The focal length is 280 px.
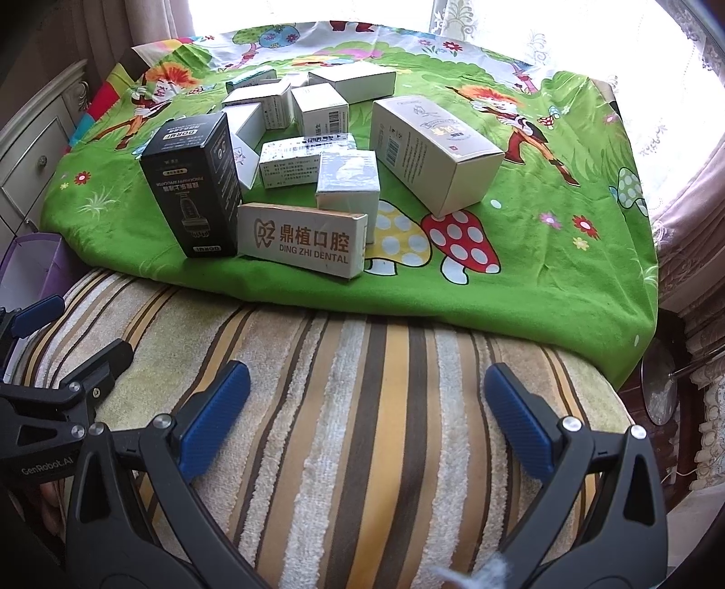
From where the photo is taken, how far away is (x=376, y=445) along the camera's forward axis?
0.084 metres

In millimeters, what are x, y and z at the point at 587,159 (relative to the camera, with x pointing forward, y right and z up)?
(254, 289, 160)

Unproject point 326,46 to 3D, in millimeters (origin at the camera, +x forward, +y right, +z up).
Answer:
(440, -87, 509)

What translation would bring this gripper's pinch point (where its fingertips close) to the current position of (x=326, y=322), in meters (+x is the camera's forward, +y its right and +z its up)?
(0.005, -0.021, 0.016)

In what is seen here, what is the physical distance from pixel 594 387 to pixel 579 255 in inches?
4.63

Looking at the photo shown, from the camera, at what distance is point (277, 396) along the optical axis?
9.7 centimetres

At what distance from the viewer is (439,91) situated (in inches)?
12.87

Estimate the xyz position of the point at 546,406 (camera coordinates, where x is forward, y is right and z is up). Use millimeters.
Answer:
(72, 60, -42)

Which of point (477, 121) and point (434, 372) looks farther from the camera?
point (477, 121)

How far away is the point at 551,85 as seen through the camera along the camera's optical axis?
1.087 feet

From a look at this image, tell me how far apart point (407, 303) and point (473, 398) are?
0.183 feet

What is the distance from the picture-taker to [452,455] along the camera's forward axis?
8.2 cm

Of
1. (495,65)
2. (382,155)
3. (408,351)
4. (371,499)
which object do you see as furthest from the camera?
(495,65)

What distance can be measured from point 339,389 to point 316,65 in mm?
514

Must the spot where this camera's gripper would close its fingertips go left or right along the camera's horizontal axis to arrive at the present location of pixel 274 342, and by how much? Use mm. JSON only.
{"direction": "left", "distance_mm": 44}

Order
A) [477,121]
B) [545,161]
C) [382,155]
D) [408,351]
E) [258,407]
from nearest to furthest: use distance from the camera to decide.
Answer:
[258,407] < [408,351] < [382,155] < [545,161] < [477,121]

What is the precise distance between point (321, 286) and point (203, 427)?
8.9 cm

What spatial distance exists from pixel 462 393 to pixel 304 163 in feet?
0.576

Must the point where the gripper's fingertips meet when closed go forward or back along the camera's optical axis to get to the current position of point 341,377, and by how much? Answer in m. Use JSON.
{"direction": "back", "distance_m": 0.023}

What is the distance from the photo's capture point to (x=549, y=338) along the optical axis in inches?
5.23

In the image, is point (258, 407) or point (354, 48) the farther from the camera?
point (354, 48)

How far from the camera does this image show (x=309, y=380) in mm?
104

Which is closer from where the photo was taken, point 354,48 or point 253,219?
point 253,219

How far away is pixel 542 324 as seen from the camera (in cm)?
13.3

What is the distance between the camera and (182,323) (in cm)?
12.7

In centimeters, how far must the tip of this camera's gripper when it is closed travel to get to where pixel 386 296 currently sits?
3.1

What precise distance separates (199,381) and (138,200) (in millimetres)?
209
